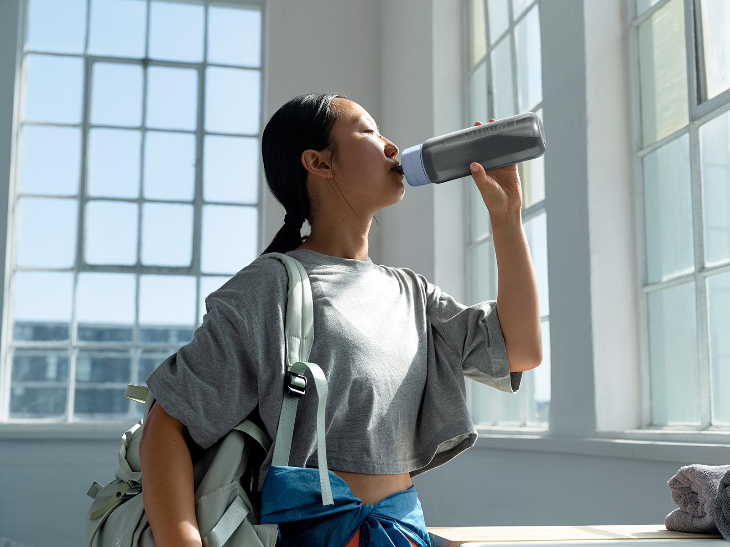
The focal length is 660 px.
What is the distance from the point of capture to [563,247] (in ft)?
5.79

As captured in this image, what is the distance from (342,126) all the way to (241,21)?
3.07m

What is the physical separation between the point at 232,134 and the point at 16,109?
1069 mm

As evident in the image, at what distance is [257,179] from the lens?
359 centimetres

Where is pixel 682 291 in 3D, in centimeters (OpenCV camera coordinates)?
(71, 4, 149)

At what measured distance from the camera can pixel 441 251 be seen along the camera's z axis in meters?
2.71

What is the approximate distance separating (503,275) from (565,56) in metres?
1.17

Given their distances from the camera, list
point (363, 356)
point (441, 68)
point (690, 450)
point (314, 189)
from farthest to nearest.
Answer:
point (441, 68), point (690, 450), point (314, 189), point (363, 356)

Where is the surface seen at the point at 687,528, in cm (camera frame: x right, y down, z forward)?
(42, 34, 87)

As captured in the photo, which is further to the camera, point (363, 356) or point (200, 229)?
point (200, 229)

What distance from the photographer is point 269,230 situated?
135 inches

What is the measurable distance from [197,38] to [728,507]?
352cm

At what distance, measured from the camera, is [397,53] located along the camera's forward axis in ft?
10.9

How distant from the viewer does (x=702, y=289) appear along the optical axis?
141 cm

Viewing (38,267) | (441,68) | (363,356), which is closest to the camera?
(363,356)

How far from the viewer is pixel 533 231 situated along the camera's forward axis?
2.14 metres

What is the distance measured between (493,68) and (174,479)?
2.26m

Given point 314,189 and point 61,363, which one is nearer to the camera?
point 314,189

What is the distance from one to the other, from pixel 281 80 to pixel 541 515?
252 centimetres

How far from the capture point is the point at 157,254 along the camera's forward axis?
135 inches

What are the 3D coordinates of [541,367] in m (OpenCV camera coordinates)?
(0.55, 0.29, 2.08)

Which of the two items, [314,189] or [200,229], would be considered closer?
[314,189]

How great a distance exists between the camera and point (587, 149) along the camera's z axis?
1.67m
